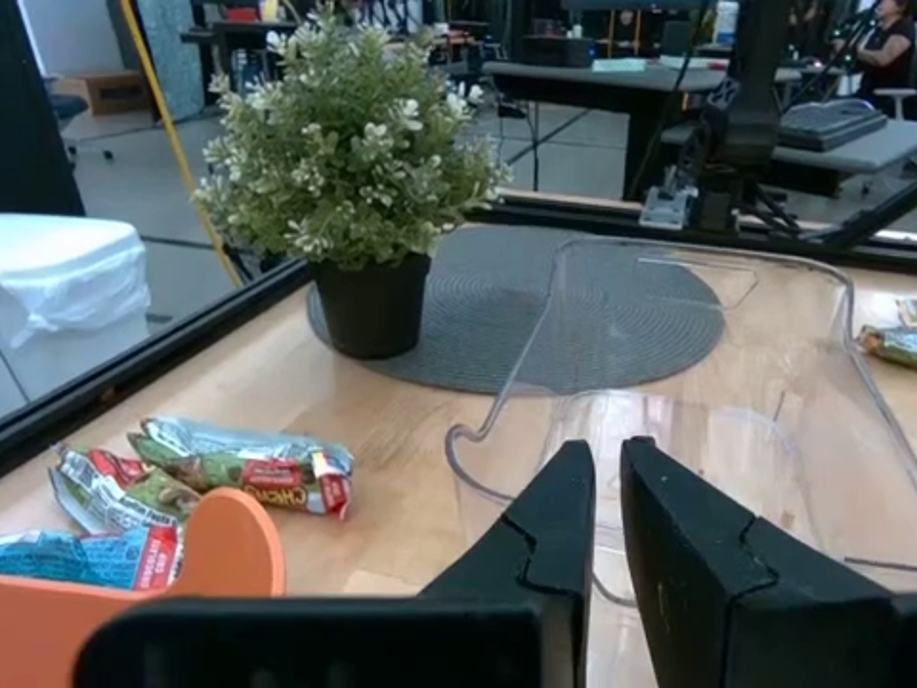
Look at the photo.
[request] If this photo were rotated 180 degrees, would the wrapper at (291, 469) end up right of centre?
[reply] yes
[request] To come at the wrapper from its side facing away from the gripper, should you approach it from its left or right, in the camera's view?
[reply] left
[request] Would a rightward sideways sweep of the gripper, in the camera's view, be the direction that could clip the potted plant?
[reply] no
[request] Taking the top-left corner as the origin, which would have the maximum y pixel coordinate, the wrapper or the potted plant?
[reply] the wrapper
